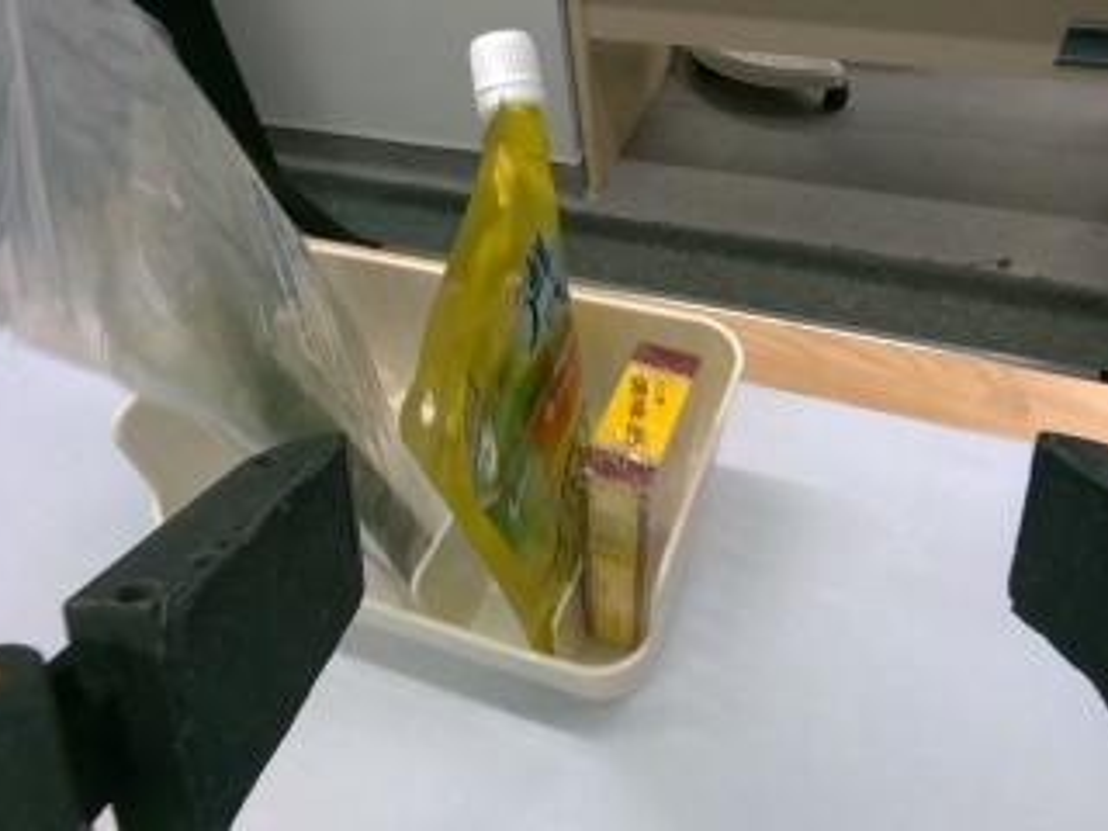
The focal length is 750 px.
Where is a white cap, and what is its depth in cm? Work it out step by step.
Pixel: (503, 53)
Opposite edges: (475, 80), (539, 66)
Size in pixels = √((539 − 475)² + (80 − 66)²) = 66 px
True size ≈ 1.9 cm
Distance from the camera = focal length × true size ÷ size in pixels = 750 × 1.9 ÷ 66 = 21.6 cm
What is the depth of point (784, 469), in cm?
37.0
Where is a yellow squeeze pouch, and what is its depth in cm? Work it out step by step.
Pixel: (493, 417)
Opposite edges: (493, 119), (493, 573)
Size in pixels = 573 − 119 = 454 px
True size ≈ 12.6 cm
Distance from the camera = focal length × true size ÷ size in pixels = 750 × 12.6 ÷ 454 = 20.8 cm
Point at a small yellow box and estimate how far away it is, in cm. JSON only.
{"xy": [642, 438], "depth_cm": 23.0}
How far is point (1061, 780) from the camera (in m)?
0.274
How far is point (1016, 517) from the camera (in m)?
0.345
